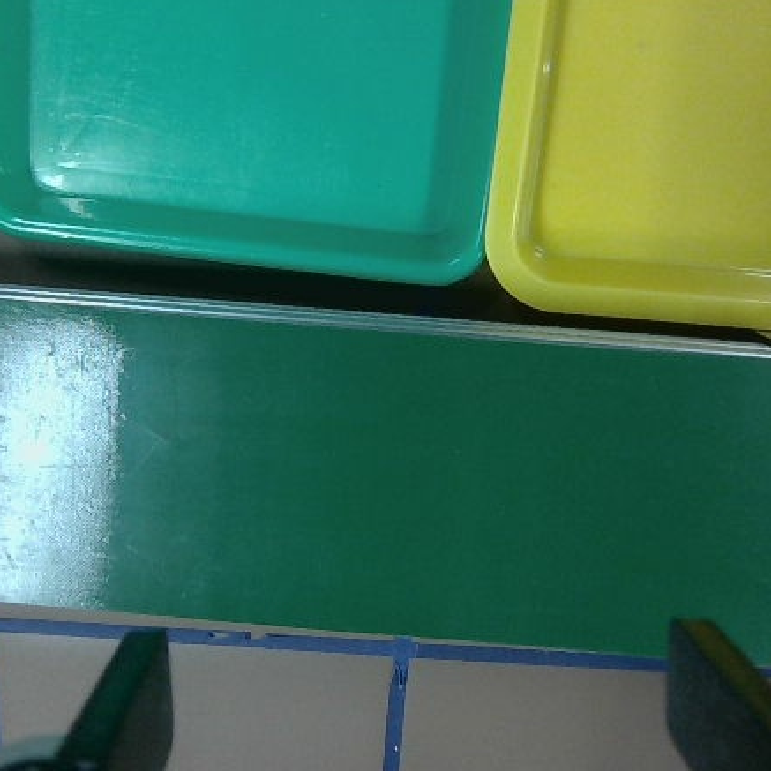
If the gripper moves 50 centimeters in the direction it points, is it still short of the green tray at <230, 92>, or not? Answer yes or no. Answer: no
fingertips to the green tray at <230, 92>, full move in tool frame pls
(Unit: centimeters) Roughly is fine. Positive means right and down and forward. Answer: (-7, -15, 25)
